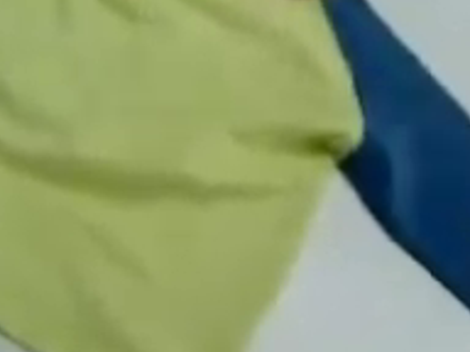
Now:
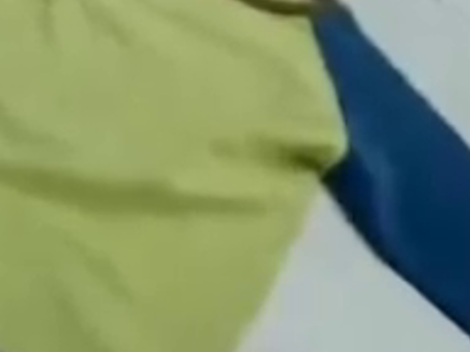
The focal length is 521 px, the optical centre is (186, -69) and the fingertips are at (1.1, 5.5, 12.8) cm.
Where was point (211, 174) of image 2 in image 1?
[226, 161]
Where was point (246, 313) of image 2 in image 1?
[262, 300]
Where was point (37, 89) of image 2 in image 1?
[50, 75]
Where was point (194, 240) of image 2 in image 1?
[210, 227]
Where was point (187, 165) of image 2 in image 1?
[201, 151]
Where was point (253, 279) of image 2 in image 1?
[269, 266]
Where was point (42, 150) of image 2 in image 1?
[56, 137]
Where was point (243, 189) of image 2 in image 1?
[258, 175]
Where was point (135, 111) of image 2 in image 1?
[149, 96]
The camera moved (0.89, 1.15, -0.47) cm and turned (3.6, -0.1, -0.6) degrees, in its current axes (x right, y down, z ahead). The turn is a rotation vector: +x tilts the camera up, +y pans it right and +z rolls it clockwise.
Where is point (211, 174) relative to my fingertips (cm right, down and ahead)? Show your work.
In image 1: (226, 161)
Lens distortion: too large to triangulate
Depth by eye ≈ 31.3 cm
Right of the camera ≈ 1.6 cm
Down from the camera ≈ 15.9 cm
From the fingertips = (right, down, depth) − fingertips = (1.6, 15.9, 31.3) − (1.1, 5.5, 12.8) = (0.5, 10.4, 18.5) cm
Between the fingers? no
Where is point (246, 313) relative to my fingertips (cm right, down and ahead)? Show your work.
In image 1: (262, 300)
Lens distortion: too large to triangulate
Depth by eye ≈ 23.5 cm
Right of the camera ≈ 3.4 cm
Down from the camera ≈ 21.7 cm
From the fingertips = (right, down, depth) − fingertips = (3.4, 21.7, 23.5) − (1.1, 5.5, 12.8) = (2.3, 16.2, 10.7) cm
Between the fingers? no
